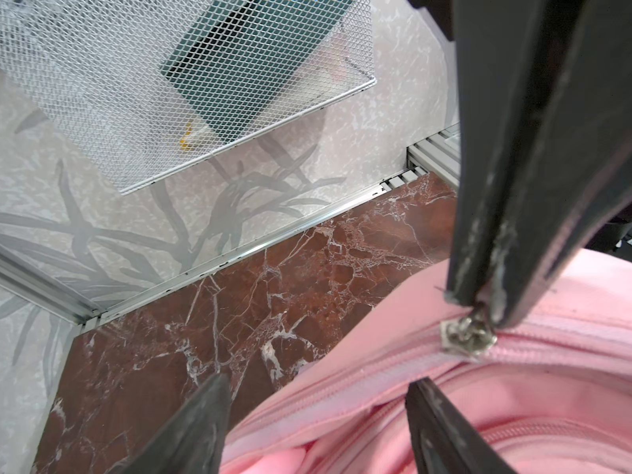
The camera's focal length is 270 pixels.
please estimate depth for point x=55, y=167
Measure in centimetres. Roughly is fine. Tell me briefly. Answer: The distance from the camera to point x=55, y=167 is 38 centimetres.
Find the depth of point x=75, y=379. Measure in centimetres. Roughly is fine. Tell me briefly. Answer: The range from the camera to point x=75, y=379 is 41 centimetres.
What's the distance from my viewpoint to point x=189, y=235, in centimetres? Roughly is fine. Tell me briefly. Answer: The distance from the camera to point x=189, y=235 is 52 centimetres.
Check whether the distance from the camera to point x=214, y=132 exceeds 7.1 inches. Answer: Yep
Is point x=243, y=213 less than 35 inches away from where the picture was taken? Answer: Yep
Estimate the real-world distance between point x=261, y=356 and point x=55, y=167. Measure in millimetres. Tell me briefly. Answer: A string stretched from point x=261, y=356 to point x=55, y=167 would measure 386 millimetres.
